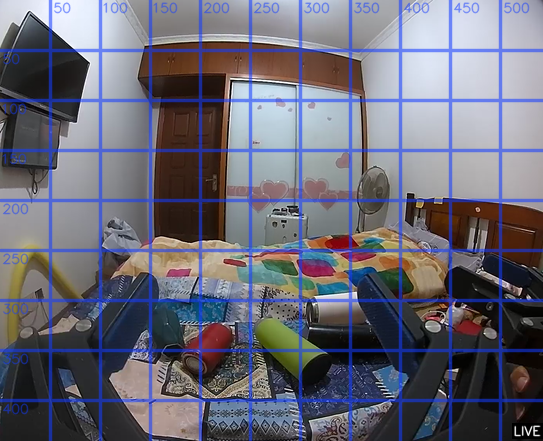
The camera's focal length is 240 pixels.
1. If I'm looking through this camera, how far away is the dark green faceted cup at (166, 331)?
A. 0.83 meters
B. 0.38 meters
B
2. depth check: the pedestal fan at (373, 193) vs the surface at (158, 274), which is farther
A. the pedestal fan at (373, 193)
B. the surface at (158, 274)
A
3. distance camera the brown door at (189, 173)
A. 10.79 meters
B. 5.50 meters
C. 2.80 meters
C
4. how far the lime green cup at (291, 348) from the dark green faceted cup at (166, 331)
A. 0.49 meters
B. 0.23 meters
B
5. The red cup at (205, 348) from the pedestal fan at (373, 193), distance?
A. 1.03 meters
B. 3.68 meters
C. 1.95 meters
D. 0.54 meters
C
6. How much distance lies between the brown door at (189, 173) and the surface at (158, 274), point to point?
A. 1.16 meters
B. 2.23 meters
B
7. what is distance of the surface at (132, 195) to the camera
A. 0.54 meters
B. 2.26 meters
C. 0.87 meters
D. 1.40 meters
B
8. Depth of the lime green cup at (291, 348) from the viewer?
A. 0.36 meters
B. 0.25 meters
A
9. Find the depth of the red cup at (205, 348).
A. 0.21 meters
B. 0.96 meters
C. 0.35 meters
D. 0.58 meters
C
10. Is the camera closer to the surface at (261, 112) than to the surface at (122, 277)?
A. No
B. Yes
A
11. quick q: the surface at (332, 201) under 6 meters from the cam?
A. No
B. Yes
B
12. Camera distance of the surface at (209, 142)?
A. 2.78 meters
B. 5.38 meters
A
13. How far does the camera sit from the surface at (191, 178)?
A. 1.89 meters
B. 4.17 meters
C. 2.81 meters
C
